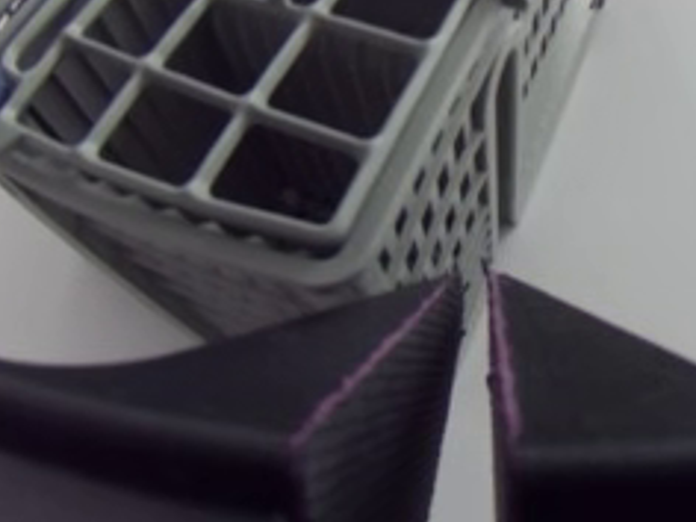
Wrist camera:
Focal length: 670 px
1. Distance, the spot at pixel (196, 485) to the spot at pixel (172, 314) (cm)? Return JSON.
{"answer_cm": 15.1}
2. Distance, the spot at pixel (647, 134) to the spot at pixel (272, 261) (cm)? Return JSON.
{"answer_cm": 16.0}
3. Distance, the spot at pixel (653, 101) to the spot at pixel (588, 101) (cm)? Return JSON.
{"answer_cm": 2.3}
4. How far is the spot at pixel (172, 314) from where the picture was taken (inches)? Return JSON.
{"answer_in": 7.5}
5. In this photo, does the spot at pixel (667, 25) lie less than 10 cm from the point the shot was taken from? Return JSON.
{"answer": false}
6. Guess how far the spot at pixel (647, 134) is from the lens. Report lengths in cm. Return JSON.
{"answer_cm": 20.4}
